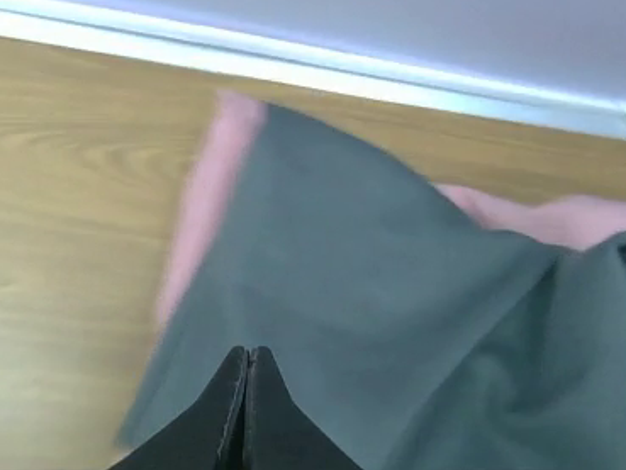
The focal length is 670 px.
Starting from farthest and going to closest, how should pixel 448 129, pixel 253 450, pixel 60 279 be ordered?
pixel 448 129
pixel 60 279
pixel 253 450

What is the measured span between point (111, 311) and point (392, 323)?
15.8cm

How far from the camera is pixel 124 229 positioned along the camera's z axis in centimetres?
36.4

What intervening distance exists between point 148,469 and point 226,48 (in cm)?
34.6

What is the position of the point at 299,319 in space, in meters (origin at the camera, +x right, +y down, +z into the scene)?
(-0.006, 0.036, 0.279)

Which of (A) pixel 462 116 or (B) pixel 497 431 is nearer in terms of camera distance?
(B) pixel 497 431

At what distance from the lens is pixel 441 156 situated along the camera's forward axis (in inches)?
15.73

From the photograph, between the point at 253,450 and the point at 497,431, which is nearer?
the point at 253,450

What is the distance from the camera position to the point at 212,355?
276mm

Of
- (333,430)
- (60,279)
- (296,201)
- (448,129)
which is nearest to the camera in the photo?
(333,430)

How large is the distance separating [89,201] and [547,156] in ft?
0.884

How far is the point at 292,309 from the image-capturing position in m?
0.280

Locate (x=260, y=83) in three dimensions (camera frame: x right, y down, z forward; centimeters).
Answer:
(-3.1, -8.8, 39.4)

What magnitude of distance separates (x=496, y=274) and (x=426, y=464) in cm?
9.1

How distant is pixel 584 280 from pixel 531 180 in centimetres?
13.2

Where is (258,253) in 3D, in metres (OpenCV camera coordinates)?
(-0.023, 0.008, 0.283)

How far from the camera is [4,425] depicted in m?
0.333

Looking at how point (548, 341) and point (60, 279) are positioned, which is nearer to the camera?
point (548, 341)

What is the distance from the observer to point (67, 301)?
1.152 ft

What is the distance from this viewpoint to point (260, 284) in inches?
11.05

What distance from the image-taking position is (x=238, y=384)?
4.65 inches

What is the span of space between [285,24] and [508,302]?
20.5 centimetres

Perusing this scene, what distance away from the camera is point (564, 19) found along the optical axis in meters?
0.355
